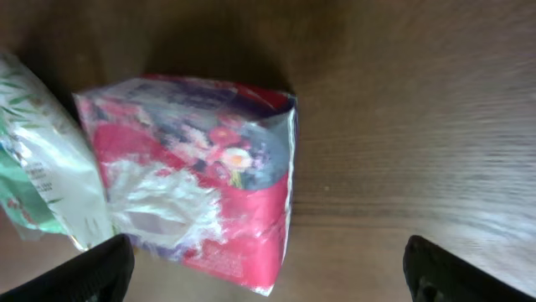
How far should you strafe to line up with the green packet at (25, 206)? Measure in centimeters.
24.7 cm to the left.
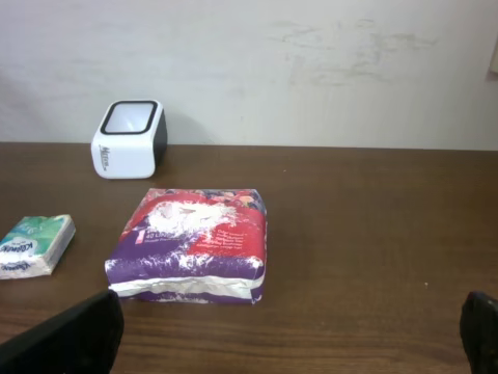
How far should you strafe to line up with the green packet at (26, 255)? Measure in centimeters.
25.4 cm to the left.
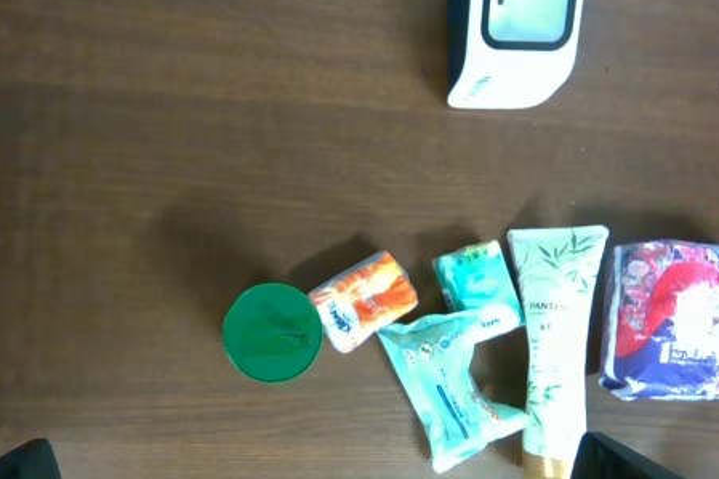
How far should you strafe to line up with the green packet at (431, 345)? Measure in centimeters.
8.4 cm to the right.
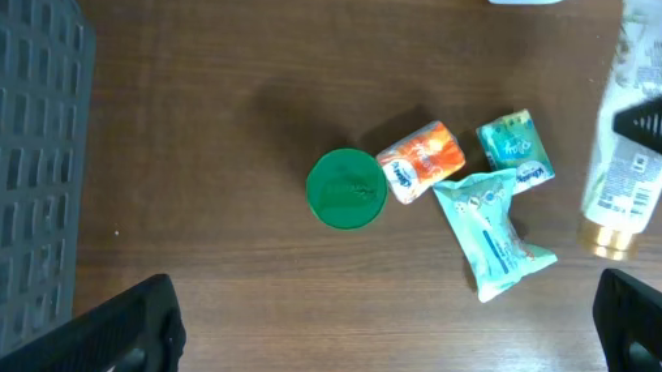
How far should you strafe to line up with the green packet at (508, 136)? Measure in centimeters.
11.7 cm to the right.
